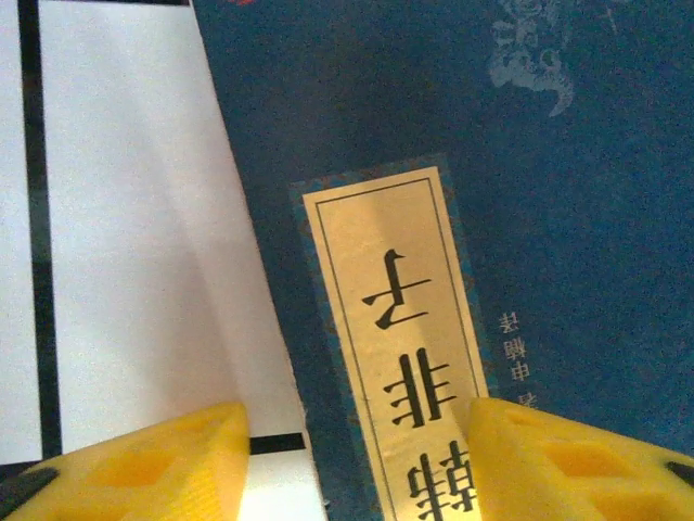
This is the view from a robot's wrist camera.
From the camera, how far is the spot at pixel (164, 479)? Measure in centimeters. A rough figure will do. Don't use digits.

Six centimetres.

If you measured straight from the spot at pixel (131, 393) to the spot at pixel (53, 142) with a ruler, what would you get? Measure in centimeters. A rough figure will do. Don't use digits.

Six centimetres.

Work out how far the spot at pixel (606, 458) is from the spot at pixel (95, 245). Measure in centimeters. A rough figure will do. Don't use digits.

Ten centimetres.

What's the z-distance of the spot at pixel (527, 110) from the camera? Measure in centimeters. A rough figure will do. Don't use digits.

Ten centimetres.

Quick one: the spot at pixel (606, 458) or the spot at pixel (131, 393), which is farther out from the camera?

The spot at pixel (131, 393).

